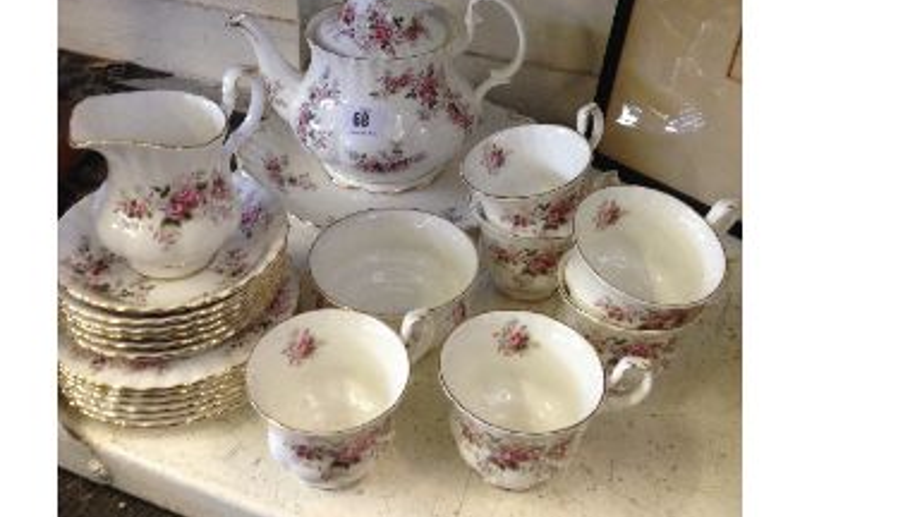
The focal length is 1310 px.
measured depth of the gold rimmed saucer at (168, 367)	0.80m
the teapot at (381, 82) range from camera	0.92m
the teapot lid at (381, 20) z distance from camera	0.91m
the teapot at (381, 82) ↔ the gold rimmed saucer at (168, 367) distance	0.25m
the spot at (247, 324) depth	0.83m
